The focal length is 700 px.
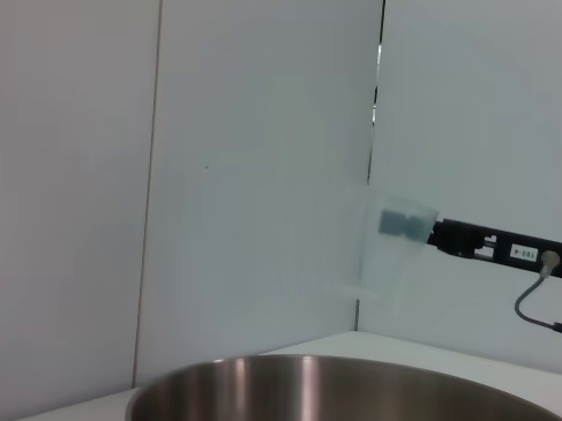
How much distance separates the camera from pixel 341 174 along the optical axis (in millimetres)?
902

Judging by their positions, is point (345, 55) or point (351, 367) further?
point (345, 55)

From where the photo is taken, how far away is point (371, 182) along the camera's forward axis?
37.81 inches

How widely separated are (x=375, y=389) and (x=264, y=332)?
1.242 feet

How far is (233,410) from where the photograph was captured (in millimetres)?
406

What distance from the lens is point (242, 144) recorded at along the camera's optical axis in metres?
0.741

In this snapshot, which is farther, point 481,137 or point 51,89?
point 481,137

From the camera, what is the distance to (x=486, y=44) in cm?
87.2

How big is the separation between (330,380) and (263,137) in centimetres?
38.0

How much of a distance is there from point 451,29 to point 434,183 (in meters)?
0.196

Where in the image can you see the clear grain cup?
(390, 262)

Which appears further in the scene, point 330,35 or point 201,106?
point 330,35

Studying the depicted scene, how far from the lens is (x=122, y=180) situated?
2.013 feet

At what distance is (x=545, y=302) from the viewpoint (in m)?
0.839

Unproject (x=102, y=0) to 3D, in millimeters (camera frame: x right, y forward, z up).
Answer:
(-147, 578, 173)

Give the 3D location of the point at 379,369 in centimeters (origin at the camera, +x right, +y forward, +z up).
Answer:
(6.1, 43.9, -9.9)

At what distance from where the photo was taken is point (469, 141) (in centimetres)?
88.5

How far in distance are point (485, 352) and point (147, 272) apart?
1.488 ft
